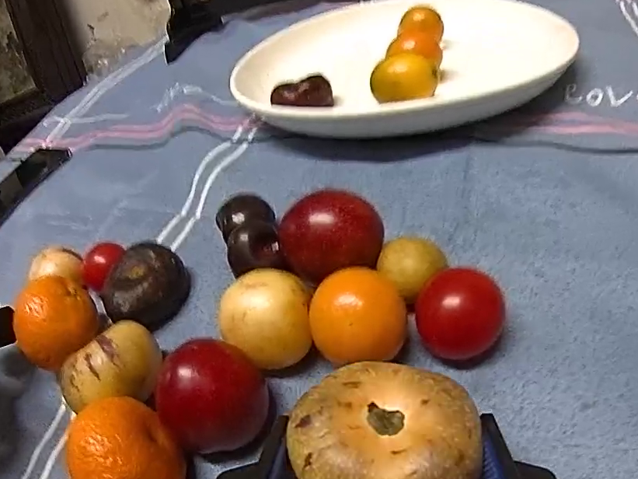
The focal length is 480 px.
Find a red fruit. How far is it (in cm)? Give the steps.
Pixel: (461, 309)
Endpoints: (460, 267), (460, 361)
Size in pixels = 361 − 267 = 94 px
Physical size ≈ 3.1 cm
Depth = focal length × physical size ÷ size in pixels = 480 × 3.1 ÷ 94 = 15.8 cm
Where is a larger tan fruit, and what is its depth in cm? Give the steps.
Pixel: (384, 443)
Endpoints: (286, 437), (481, 457)
Size in pixels = √((481 − 286)² + (457 − 437)²) = 196 px
Physical size ≈ 4.3 cm
Depth = focal length × physical size ÷ size in pixels = 480 × 4.3 ÷ 196 = 10.5 cm
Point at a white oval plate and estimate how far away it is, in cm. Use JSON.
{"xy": [504, 50], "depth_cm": 33.0}
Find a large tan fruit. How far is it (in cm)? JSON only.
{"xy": [120, 362], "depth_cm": 15.4}
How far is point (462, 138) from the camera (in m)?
0.261
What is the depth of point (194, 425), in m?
0.141
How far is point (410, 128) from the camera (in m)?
0.246
